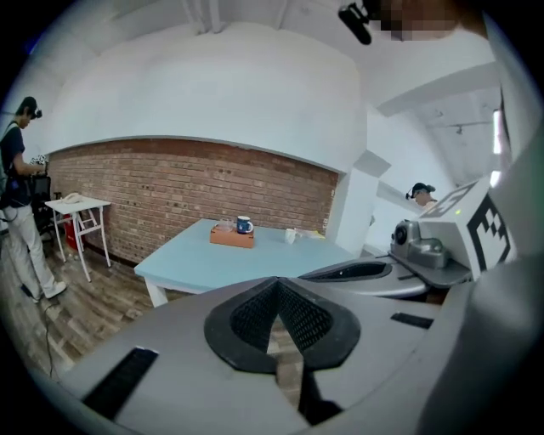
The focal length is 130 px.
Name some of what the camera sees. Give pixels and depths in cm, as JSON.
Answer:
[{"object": "brick wall", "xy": [170, 190], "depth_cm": 96.7}, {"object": "tray", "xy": [233, 236], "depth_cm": 68.2}]

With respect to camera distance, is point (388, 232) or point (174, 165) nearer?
point (174, 165)

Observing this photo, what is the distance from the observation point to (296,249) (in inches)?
32.26

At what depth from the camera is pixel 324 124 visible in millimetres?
960

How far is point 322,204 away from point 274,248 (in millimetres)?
758

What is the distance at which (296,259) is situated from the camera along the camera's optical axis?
68.1 centimetres

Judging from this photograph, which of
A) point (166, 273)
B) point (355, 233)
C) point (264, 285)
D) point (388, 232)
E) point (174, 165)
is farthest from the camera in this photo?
point (388, 232)

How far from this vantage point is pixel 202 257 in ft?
1.688

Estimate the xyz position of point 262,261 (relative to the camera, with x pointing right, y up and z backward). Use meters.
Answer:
(-0.059, -0.221, -0.605)

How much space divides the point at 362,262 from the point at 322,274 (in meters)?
0.048

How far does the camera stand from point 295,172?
45.11 inches

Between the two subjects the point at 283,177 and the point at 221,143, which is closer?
the point at 221,143

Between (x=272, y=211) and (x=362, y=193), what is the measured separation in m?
0.898

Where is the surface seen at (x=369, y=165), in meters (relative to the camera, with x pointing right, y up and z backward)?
(0.887, 0.476, -0.993)

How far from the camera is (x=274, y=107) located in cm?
86.2

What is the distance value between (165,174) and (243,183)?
0.740 meters

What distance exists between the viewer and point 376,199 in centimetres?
136.5

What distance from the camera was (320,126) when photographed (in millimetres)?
958
